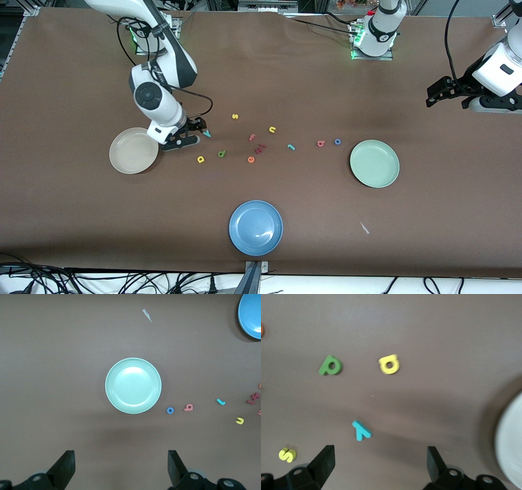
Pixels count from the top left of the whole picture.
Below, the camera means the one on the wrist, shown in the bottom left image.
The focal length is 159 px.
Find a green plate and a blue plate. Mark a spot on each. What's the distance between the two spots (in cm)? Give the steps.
Green plate: pixel (133, 386), depth ≈ 57.4 cm
Blue plate: pixel (251, 314), depth ≈ 55.4 cm
Difference in the image plane ≈ 48.3 cm
Depth difference = 57.4 - 55.4 = 2.0 cm
Total distance = √(difference in the image plane² + depth difference²) = √(48.3² + 2.0²) = 48.3 cm
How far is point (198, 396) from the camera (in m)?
0.589
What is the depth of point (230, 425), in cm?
60.5
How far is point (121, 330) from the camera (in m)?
0.556
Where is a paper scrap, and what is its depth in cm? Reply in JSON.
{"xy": [146, 315], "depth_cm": 55.3}
